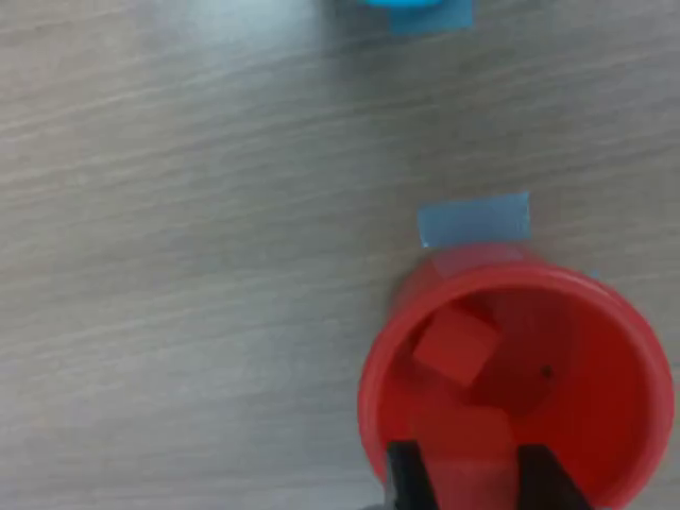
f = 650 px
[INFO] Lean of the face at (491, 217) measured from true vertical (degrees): 90 deg
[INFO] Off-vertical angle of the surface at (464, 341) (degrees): 88 deg
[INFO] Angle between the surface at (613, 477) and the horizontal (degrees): 80 deg
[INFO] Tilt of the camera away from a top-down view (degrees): 14 deg
